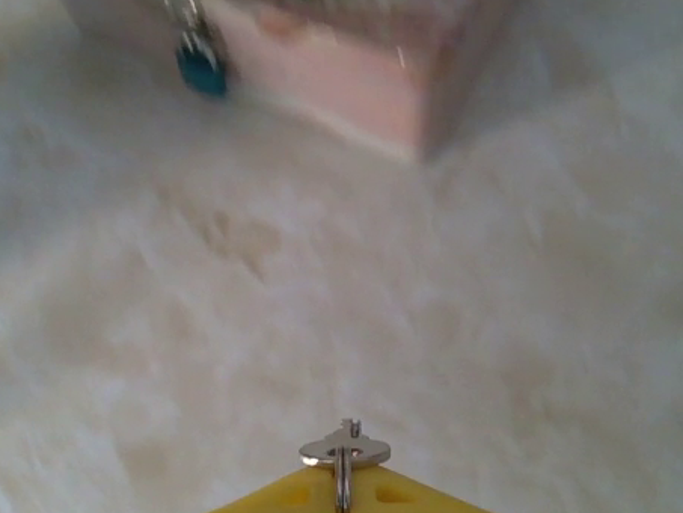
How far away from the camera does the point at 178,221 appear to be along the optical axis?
311 millimetres

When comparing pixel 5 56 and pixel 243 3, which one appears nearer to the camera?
pixel 243 3

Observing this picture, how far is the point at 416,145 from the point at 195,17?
0.388 ft

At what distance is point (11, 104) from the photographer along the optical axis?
1.141 ft

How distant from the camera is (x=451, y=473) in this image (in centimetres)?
25.5

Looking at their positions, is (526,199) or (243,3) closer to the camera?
(243,3)

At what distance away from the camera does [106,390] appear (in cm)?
28.2

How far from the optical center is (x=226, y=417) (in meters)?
0.272

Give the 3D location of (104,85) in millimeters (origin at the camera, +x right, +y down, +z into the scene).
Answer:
(-138, -100, 346)

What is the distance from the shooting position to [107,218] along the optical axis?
0.315 metres

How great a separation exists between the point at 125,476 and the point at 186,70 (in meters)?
0.200

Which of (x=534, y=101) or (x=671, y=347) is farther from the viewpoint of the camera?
(x=534, y=101)

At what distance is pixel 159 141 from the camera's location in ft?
1.080

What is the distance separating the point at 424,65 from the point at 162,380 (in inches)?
7.27

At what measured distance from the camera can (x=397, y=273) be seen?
0.949 ft

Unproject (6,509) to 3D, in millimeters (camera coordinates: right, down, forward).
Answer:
(-155, 117, 266)

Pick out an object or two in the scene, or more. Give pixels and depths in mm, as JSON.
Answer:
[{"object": "small silvery metal key", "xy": [344, 445], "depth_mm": 88}]

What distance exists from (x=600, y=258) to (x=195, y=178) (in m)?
0.209
